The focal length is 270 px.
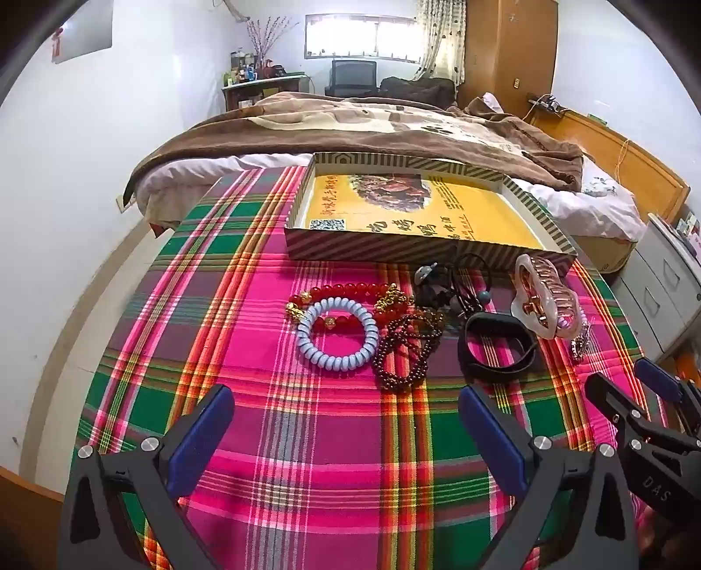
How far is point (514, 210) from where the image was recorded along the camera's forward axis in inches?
13.49

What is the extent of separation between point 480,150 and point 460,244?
851 mm

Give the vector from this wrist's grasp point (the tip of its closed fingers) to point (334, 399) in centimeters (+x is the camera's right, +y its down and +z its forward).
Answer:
(-0.7, 2.3, 3.1)

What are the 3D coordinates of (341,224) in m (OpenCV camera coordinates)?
(-0.007, -0.090, 0.283)

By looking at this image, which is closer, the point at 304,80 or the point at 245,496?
the point at 245,496

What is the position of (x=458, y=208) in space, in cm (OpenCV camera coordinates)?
(14.9, -13.2, 32.2)

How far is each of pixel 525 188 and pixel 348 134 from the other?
0.551 meters

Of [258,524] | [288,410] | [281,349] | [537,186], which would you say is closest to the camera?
[258,524]

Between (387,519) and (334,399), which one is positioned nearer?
(387,519)

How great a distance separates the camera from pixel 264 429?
0.478 feet

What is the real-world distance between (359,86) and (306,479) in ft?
9.284

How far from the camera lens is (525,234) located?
0.299 metres

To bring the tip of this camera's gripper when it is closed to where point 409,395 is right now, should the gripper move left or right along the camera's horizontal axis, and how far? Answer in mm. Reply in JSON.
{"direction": "right", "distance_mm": 40}

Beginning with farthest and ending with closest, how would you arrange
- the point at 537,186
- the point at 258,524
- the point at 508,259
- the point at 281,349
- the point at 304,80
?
the point at 304,80
the point at 537,186
the point at 508,259
the point at 281,349
the point at 258,524

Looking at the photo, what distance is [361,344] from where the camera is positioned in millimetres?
189

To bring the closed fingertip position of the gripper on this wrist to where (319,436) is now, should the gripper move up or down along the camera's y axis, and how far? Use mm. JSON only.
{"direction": "down", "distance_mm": 42}

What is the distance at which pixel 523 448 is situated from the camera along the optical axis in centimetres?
6.0

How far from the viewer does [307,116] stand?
78.8 centimetres

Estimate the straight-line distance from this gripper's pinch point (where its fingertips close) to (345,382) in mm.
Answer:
41

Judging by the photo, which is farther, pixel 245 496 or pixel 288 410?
pixel 288 410

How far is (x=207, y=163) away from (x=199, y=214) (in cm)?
35.1

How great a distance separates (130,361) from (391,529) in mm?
224

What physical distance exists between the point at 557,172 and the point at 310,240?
109.4 centimetres

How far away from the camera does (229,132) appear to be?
0.642m

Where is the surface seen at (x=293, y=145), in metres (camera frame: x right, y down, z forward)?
(-0.139, -0.415, 0.597)

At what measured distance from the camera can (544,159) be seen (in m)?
0.812

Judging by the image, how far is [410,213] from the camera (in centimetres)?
30.2
